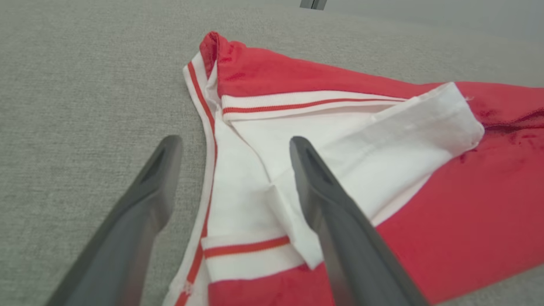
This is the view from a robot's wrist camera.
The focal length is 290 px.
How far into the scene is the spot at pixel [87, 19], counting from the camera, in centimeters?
24.3 cm
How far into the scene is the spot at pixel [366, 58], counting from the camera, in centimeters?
27.6 cm
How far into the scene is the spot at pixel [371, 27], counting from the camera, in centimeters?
33.2 cm
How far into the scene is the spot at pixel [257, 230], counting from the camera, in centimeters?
13.9 cm
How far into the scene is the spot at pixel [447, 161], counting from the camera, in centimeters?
19.1 cm
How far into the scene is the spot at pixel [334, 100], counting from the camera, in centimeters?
19.8 cm
